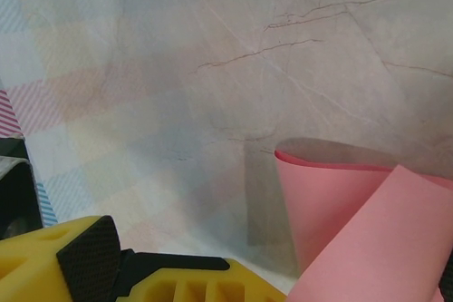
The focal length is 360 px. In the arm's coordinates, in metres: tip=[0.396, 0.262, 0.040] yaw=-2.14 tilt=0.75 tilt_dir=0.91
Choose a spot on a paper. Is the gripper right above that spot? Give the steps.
Paper: at (375, 228)
Going straight down, the gripper lands at: (331, 187)
Error right in the image: about 0.021 m
Error up in the image: about 0.003 m
Image right, in the arm's axes = (cos(yaw), sin(yaw)) = (cos(-2.14), sin(-2.14)) = (-0.539, -0.842)
Image up, in the arm's axes = (-sin(yaw), cos(yaw)) = (0.842, -0.539)
Move = error right * image right + error up * image up = 0.021 * (-0.539, -0.842) + 0.003 * (0.842, -0.539) = (-0.009, -0.019) m
Target = tip + move = (0.396, 0.262) + (-0.009, -0.019) = (0.387, 0.243) m
Length of the move = sqrt((-0.009)^2 + (-0.019)^2) = 0.021 m
Lined up (within 0.02 m)? 0.021 >= 0.02, so no
